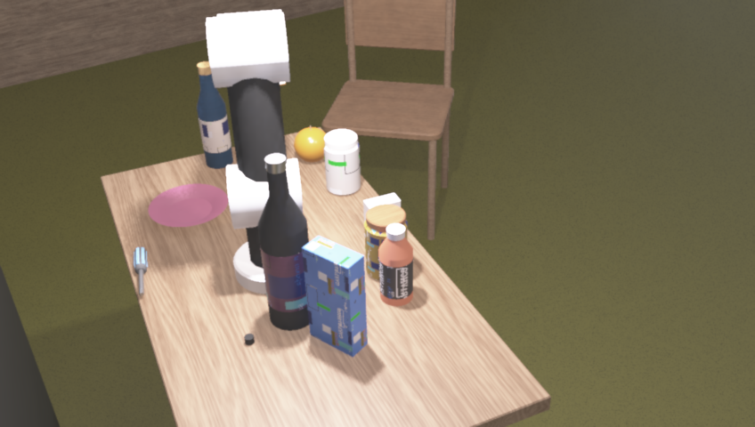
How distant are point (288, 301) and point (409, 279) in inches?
8.00

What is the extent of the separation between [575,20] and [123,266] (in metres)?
3.283

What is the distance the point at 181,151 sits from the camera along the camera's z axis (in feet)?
11.879

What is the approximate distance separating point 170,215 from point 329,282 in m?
0.528

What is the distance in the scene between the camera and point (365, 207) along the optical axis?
1485 millimetres

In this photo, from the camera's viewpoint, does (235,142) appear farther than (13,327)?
No

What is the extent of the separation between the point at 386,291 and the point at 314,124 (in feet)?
8.532

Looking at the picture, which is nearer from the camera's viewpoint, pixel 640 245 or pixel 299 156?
pixel 299 156

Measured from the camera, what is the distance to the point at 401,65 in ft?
14.400

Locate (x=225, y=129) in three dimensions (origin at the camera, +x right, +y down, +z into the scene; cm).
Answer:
(-32.5, -18.0, 167.1)

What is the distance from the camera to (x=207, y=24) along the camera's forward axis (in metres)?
1.169

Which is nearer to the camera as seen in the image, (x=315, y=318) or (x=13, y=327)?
(x=315, y=318)

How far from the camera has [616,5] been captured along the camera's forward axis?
16.783 feet

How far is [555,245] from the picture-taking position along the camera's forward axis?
295.3cm

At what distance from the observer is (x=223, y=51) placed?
1.159m

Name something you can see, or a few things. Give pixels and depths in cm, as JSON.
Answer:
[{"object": "bottle", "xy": [396, 267], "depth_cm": 126.8}, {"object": "jar", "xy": [342, 162], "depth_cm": 155.4}]

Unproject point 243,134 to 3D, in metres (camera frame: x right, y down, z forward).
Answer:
(-0.211, -0.124, 1.232)

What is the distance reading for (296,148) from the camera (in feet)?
5.553
